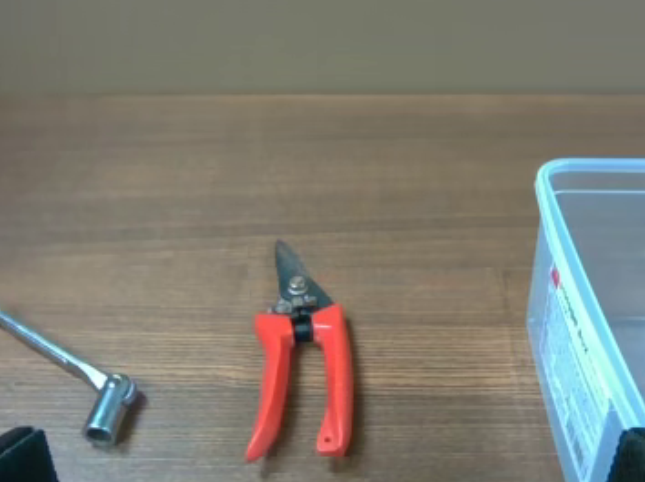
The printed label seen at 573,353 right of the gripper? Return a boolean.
true
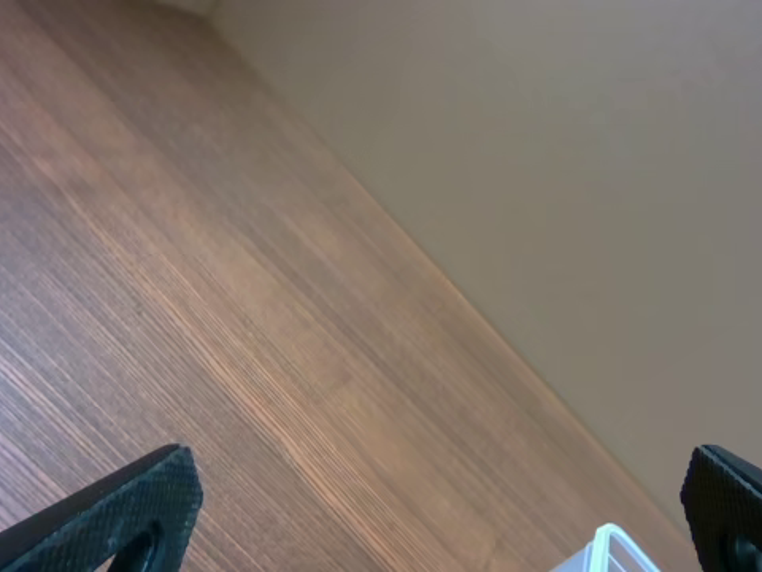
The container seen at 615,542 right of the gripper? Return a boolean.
true
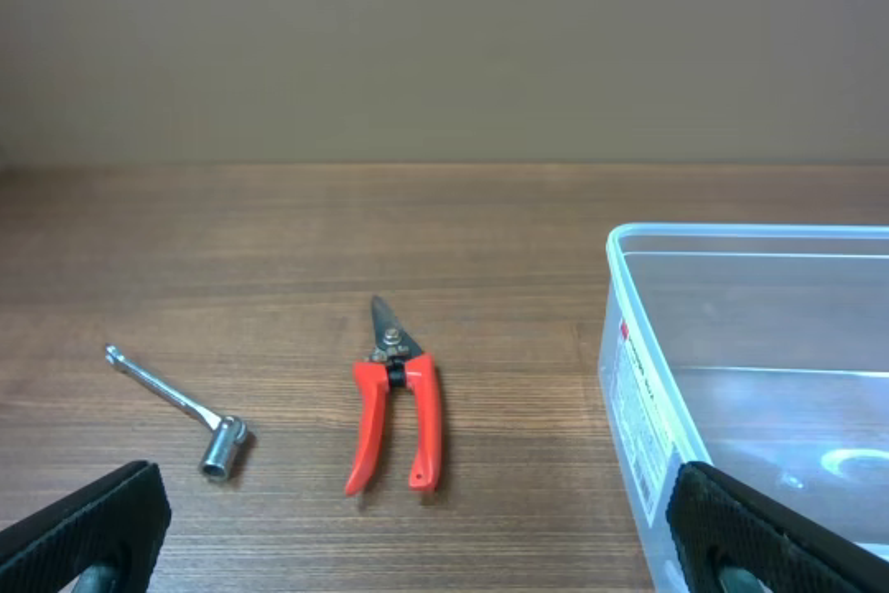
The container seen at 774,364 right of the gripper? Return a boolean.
true
